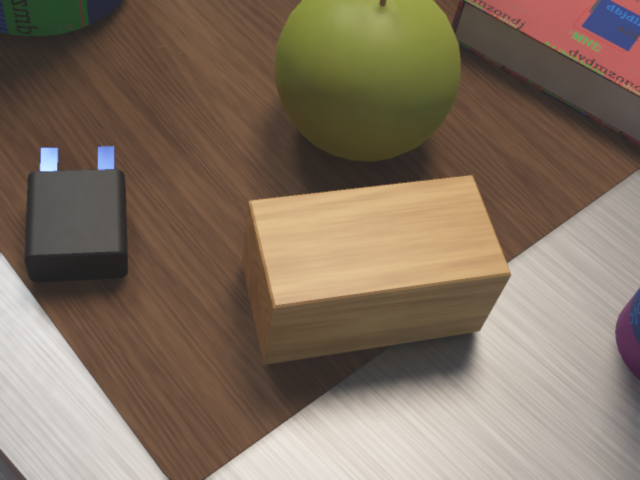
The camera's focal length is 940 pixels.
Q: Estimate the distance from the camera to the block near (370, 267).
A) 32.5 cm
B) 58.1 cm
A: A
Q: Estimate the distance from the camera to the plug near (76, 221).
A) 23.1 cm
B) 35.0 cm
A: B
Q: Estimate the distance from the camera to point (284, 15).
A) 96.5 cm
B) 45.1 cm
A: B
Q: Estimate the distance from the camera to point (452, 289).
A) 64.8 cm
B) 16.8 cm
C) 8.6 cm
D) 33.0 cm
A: D
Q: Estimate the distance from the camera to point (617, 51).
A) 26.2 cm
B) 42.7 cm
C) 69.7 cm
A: B
